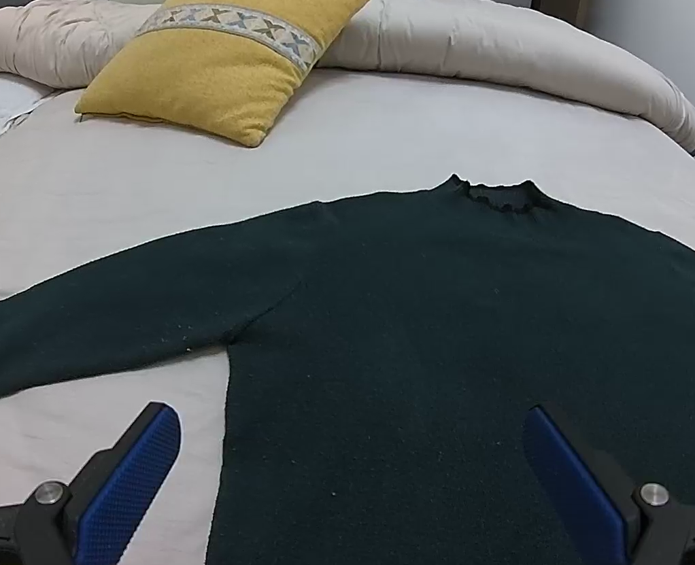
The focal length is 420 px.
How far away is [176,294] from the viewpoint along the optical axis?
30.2 cm

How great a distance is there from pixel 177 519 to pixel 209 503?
0.070 ft

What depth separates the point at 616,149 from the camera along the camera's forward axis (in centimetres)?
57.3

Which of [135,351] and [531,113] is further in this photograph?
[531,113]

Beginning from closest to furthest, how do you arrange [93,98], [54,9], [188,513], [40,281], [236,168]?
[188,513], [40,281], [236,168], [93,98], [54,9]

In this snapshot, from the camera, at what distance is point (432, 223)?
14.95 inches

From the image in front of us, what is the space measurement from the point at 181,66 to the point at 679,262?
69.8 cm

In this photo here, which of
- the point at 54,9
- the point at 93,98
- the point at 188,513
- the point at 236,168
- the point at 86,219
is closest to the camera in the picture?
the point at 188,513

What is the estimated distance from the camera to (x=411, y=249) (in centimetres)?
35.0

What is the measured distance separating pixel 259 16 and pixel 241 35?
0.052 m

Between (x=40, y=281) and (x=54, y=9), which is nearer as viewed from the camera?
(x=40, y=281)

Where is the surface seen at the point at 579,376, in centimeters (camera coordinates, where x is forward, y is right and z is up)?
(25.8, 16.5, -6.7)

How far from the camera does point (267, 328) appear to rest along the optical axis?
0.931 ft

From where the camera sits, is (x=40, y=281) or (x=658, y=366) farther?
(x=40, y=281)

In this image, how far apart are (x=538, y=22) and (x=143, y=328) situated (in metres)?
0.954

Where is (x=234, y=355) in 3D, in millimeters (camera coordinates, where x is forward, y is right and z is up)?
(270, -75, -49)

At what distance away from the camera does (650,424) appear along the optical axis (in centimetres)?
22.8

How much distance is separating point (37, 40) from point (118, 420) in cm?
96.4

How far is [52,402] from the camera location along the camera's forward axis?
23.1 centimetres

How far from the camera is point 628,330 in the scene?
0.288 metres

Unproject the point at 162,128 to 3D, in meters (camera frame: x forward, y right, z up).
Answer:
(0.549, -0.277, 0.229)

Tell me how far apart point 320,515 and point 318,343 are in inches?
4.53

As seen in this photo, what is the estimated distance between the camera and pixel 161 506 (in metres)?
0.194
